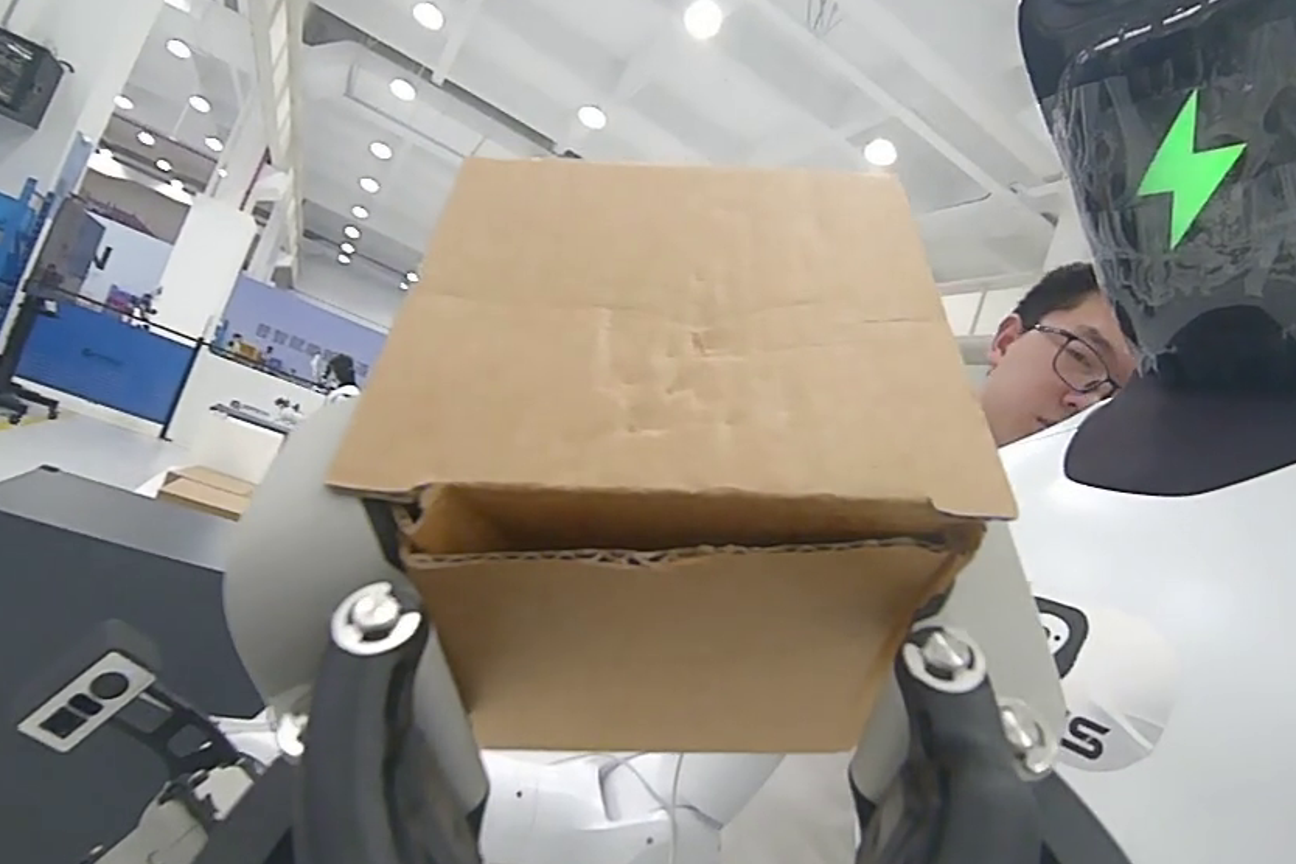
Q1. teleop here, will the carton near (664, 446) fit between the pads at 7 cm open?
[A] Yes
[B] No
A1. [B]

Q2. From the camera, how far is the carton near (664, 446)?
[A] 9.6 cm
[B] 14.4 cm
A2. [A]

